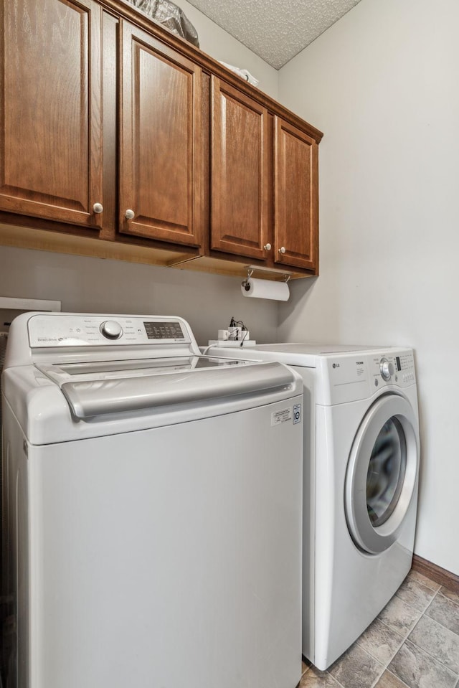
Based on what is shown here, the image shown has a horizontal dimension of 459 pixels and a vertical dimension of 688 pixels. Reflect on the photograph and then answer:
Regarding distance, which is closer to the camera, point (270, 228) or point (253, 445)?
point (253, 445)

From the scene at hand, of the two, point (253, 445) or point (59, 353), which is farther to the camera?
point (59, 353)

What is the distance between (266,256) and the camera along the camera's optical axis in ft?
5.71

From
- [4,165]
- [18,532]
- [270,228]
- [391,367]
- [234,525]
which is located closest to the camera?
[18,532]

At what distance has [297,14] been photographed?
74.2 inches

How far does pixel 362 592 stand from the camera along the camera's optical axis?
1209 millimetres

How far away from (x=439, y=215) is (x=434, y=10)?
935mm

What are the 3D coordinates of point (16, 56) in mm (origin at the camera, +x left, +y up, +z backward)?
(651, 881, -1021)

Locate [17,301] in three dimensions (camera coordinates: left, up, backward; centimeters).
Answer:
(82, 16, -130)

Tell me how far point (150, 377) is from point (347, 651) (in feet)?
4.15

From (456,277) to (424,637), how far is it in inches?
56.6

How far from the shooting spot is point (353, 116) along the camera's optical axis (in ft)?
6.06

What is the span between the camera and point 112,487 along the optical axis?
0.65 metres

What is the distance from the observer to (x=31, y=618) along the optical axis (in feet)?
1.94

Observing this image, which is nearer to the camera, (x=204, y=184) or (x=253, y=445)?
(x=253, y=445)

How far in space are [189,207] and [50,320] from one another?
2.38 feet

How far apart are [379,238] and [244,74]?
1069 mm

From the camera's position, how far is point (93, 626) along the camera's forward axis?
64cm

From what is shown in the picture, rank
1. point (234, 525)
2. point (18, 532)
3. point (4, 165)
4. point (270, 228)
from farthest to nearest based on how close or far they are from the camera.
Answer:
point (270, 228), point (4, 165), point (234, 525), point (18, 532)

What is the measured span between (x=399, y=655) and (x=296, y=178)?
7.07 ft

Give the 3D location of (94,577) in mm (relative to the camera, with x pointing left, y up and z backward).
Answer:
(258, -446, -636)

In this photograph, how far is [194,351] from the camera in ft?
4.69

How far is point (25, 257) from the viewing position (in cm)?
136
